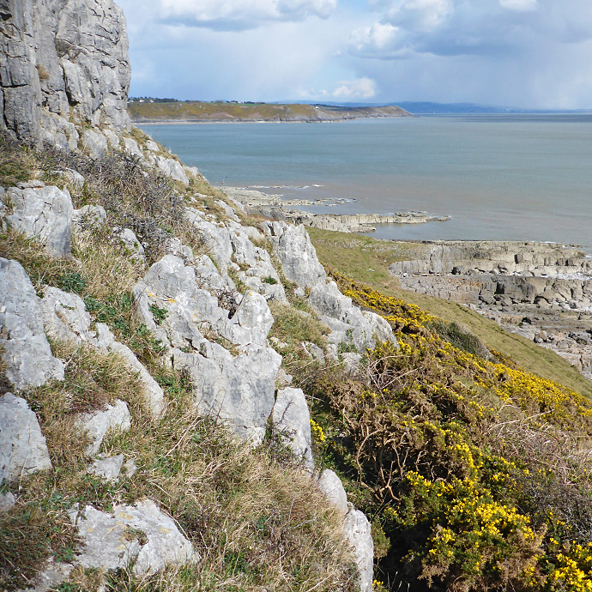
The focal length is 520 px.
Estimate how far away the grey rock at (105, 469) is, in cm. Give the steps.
Edge pixels: (87, 469), (123, 461)
Physical size: about 29.9 cm
Size in the image = sqrt((123 - 87)^2 + (469 - 461)^2) = 37 px
Depth = focal length * physical size / size in the image = 520 * 29.9 / 37 = 420.2 cm
